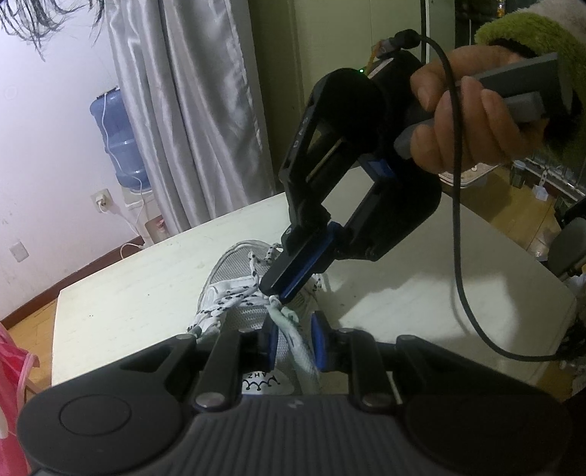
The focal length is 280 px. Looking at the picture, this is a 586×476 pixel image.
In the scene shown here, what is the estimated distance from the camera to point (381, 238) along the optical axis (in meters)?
0.156

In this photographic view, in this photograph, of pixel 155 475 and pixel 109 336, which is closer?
pixel 155 475

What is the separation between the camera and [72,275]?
1.096 metres

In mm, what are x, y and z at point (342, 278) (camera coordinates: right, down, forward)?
(48, 39, 274)

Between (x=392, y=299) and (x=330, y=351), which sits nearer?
(x=330, y=351)

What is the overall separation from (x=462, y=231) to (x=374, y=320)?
0.590 feet

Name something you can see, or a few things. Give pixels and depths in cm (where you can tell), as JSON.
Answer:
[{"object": "table", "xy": [140, 291], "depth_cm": 28.4}, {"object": "black cable", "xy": [456, 234]}, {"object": "speckled lace", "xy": [231, 301]}]

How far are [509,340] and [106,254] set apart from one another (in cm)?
148.6

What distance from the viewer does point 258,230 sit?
13.55 inches

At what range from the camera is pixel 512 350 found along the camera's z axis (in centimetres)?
18.4

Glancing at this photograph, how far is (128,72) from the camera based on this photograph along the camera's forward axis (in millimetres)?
626

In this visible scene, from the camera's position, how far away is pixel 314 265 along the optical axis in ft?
0.516

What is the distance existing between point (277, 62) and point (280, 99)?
130mm

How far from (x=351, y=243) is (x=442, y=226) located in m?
0.226

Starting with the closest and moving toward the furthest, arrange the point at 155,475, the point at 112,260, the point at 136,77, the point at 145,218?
the point at 155,475 → the point at 136,77 → the point at 145,218 → the point at 112,260

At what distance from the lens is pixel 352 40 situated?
798 millimetres

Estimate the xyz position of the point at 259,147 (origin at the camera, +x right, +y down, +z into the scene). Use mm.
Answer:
(-85, -231, 696)

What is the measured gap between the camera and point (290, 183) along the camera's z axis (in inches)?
5.57
